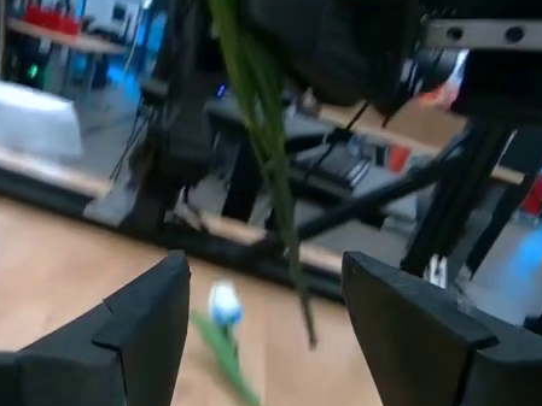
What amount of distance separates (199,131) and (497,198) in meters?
2.62

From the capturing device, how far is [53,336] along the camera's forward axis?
0.06m

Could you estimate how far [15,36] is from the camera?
12.277ft

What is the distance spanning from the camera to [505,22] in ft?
0.50

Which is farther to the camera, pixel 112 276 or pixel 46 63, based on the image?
pixel 46 63

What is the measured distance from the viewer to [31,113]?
190.1cm

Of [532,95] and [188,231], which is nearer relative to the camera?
[532,95]

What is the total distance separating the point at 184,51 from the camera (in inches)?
17.32

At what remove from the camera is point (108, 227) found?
1.656 ft

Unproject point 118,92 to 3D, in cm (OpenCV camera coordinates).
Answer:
(-186.2, -135.7, 460.6)

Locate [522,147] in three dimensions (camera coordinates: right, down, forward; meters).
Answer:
(1.601, -0.356, 2.687)

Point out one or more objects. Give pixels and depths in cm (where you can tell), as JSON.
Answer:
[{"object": "stem", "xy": [262, 131]}, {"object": "small white bud", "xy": [223, 306], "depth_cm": 39.1}]

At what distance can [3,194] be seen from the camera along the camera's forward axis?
49.2 cm

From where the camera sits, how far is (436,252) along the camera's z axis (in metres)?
0.53

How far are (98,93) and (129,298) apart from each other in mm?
5118

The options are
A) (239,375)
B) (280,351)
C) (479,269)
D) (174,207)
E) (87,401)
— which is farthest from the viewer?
(479,269)

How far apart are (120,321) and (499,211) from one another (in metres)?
3.32

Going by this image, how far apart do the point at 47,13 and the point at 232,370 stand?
15.581 ft
